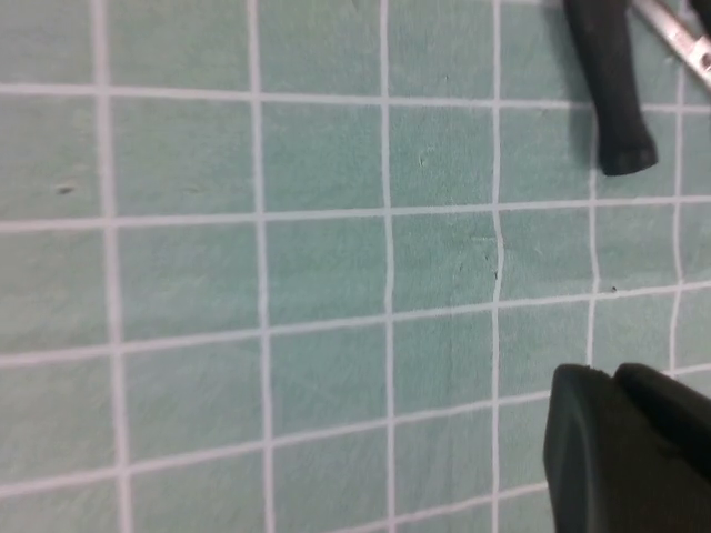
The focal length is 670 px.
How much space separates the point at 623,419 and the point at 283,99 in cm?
17.3

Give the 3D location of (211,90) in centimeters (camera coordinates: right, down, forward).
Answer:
(-4.6, -6.3, 22.2)

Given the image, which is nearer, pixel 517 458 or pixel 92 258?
pixel 92 258

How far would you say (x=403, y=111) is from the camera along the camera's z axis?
0.814ft

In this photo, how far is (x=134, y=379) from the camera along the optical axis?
8.70 inches

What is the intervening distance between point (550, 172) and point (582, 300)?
5.7cm

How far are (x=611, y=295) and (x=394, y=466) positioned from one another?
0.121 meters

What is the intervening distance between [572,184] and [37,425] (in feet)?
0.717

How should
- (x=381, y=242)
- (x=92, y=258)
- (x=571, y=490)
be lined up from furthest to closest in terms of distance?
(x=381, y=242) > (x=92, y=258) > (x=571, y=490)

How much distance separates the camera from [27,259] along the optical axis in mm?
206

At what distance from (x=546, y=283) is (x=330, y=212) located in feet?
0.327

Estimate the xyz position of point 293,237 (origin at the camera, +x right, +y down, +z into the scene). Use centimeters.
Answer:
(-2.0, -1.6, 23.7)

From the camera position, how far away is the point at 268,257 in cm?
23.4

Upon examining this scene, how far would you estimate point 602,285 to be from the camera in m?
0.292

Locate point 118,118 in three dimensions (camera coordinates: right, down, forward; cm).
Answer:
(-7.3, -5.1, 21.2)

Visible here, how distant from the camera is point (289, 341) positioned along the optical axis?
24.0 centimetres

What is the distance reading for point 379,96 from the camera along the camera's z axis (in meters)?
0.244

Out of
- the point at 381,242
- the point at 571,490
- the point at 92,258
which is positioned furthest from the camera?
the point at 381,242

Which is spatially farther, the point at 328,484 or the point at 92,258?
the point at 328,484

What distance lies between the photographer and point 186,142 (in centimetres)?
22.0

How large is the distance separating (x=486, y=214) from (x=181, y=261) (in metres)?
0.119

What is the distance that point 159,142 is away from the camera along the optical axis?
0.217m

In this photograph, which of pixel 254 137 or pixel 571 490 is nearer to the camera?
pixel 571 490
